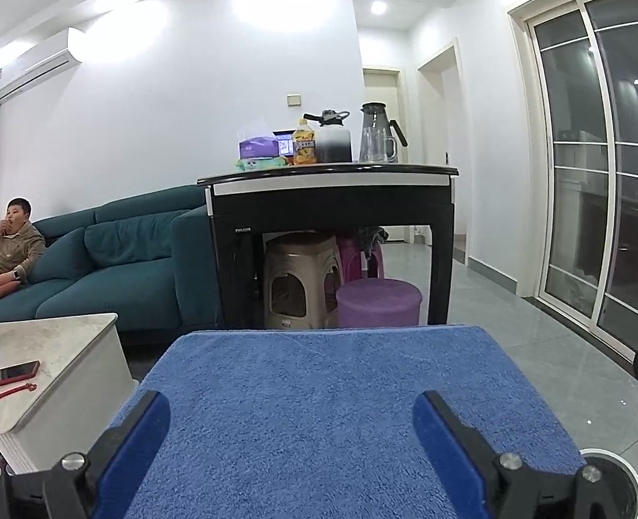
1. closer one? pixel 398,130 / the blue towel near 322,422
the blue towel near 322,422
2. closer one? pixel 169,261 / pixel 270,99
pixel 169,261
3. closer one? pixel 171,168 / pixel 47,497
pixel 47,497
4. closer one? pixel 343,428 / pixel 77,113
pixel 343,428
5. Checking: how far is pixel 169,261 from the blue towel near 322,422?
4.5 feet
6. Judging from the image, how far is pixel 343,428 from pixel 171,168?
6.6 feet
